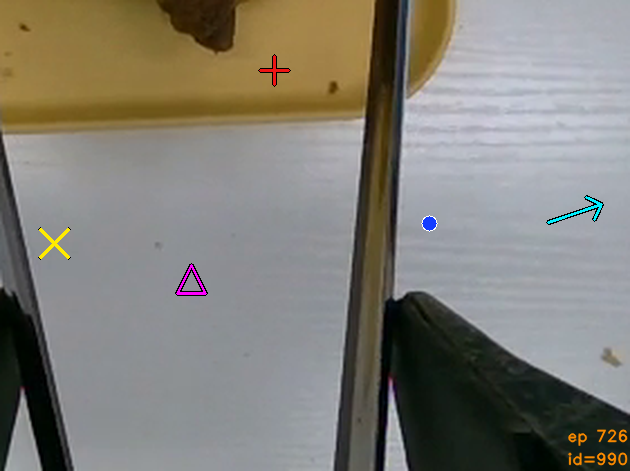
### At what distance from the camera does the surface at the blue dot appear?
It's roughly 289 millimeters from the lens.

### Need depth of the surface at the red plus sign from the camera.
About 269 millimeters.

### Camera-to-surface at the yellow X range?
Around 264 millimeters.

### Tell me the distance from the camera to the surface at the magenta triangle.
274 millimeters, roughly.

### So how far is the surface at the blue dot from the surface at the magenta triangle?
Estimated: 79 millimeters.

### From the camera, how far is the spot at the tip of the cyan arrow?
Its depth is about 301 millimeters.

